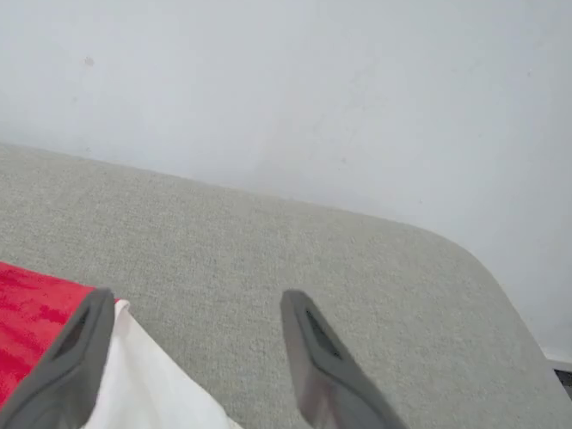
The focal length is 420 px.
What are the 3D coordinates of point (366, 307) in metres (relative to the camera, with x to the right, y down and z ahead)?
(0.058, 0.069, 0.325)

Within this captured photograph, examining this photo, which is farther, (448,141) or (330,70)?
(448,141)

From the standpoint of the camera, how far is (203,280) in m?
0.285

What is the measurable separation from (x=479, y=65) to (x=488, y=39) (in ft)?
0.088

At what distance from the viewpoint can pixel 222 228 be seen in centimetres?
34.5

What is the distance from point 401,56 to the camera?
488 millimetres

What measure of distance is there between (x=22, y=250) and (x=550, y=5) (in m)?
0.526

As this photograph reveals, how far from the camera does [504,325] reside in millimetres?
382

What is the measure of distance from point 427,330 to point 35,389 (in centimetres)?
30.7

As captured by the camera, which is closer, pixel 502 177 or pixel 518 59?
pixel 518 59

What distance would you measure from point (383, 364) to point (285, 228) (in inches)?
5.62

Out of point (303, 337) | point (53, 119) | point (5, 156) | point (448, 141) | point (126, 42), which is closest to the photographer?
point (303, 337)

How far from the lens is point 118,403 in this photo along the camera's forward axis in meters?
0.188

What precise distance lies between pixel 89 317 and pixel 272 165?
481 mm

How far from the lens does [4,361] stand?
177 millimetres

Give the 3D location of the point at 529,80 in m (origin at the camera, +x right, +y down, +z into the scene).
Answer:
(0.255, -0.142, 0.518)

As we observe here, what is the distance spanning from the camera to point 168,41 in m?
0.454

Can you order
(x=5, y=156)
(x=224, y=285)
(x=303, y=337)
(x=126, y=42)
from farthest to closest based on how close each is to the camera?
(x=126, y=42) → (x=5, y=156) → (x=224, y=285) → (x=303, y=337)

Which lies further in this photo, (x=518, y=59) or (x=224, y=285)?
(x=518, y=59)

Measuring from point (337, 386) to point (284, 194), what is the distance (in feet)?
1.664

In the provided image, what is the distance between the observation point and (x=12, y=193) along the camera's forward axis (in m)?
0.295

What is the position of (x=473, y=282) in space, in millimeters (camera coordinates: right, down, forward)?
(166, 63, 420)

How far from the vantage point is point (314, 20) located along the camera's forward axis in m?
0.457
